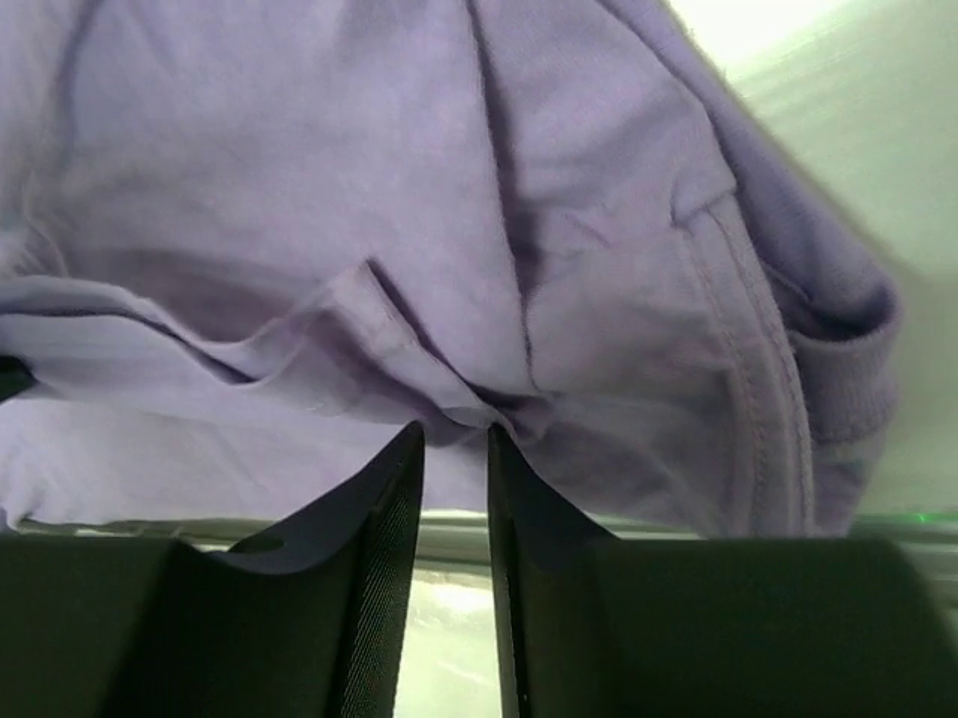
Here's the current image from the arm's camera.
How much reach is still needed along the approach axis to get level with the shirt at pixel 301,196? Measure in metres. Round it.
~0.03 meters.
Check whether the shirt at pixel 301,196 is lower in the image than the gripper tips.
No.
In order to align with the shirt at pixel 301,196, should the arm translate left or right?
Left.
